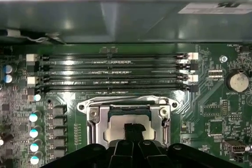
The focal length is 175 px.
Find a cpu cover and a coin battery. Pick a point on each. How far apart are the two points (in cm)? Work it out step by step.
Cpu cover: pixel (93, 117), depth ~ 16.9 cm
Coin battery: pixel (238, 81), depth ~ 17.5 cm
Offset across the image ~ 15.1 cm
Depth offset = 17.5 - 16.9 = 0.6 cm
Straight-line distance = sqrt(offset across the image**2 + depth offset**2) = sqrt(15.1**2 + 0.6**2) = 15.1 cm
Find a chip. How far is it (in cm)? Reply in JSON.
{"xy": [114, 130], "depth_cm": 16.9}
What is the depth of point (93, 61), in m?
0.172
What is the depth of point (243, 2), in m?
0.061
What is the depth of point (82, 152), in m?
0.101
